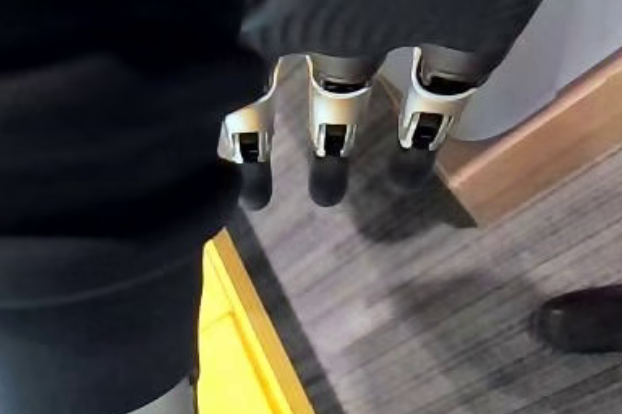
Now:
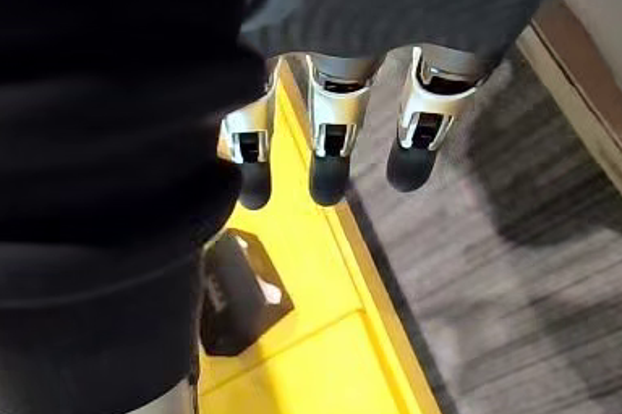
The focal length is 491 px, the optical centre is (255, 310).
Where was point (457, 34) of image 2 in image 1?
on the gripper
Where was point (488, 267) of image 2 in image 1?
[353, 263]
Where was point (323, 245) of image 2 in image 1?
hidden
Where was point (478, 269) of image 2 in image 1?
[345, 264]
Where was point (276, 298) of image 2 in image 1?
hidden
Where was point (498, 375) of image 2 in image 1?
[367, 360]
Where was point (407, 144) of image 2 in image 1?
on the gripper
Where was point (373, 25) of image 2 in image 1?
on the gripper
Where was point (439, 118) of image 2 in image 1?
on the gripper
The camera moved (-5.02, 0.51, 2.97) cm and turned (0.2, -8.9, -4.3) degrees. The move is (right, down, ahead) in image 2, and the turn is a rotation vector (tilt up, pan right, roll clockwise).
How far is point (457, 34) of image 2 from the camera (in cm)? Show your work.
In image 1: it moves with the camera, so can't triangulate
Depth ≈ 8.0 cm
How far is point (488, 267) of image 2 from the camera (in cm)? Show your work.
In image 1: (353, 263)
Lens distortion: small
With the camera's turn undone = (353, 263) rotated by (-0.2, 8.9, 4.3) degrees = (439, 273)
Parallax in x = 439 − 488 = -49 px
Pixels from centre = 439 − 255 = 184 px
Depth = (focal length × move right − pixels from centre × move ahead) / parallax = (491 × (-5.02) − 184 × 2.97) / (-49) = (-2464.82 − 546.48) / (-49) = -3011.3 / (-49) = 61.5 cm
